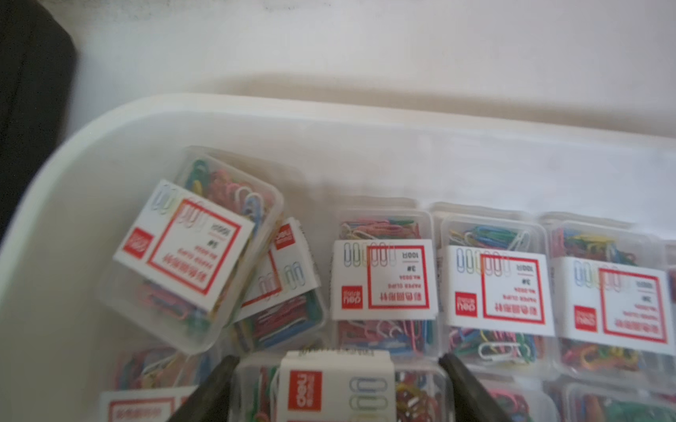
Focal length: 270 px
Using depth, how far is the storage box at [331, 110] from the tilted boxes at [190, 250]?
I get 0.076 meters.
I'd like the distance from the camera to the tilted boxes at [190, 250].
Roughly 0.106 meters.
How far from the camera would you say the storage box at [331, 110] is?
0.103 meters or so.
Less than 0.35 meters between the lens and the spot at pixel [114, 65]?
yes
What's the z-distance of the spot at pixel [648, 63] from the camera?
It's about 0.187 meters away.
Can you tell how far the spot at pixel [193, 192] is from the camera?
The depth is 0.114 meters.
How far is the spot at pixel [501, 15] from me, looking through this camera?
0.202 meters, roughly.
